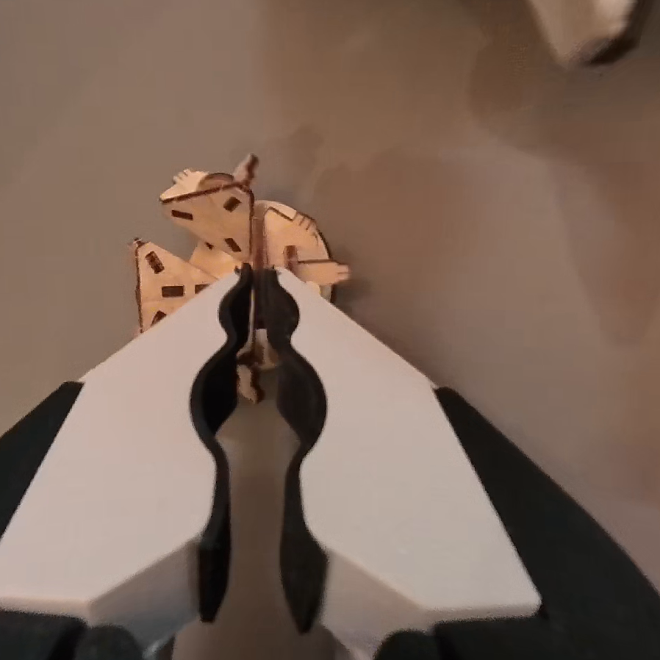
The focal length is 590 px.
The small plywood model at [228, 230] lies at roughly 16.8 centimetres from the camera.
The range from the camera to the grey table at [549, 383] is 15.3 centimetres.
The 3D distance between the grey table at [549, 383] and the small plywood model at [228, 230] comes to 9.4 centimetres.
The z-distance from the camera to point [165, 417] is 8.6 centimetres.
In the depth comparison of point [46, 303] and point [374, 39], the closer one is point [374, 39].
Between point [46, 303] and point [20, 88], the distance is 9.3 centimetres.
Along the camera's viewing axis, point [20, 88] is 23.6 centimetres out.
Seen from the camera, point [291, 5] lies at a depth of 18.1 centimetres.
